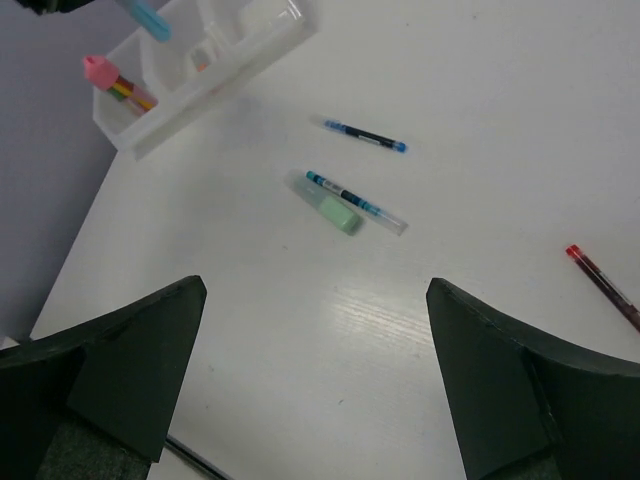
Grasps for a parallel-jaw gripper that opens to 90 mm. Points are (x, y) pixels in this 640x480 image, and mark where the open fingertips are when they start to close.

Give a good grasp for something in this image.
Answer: [[326, 231], [352, 199]]

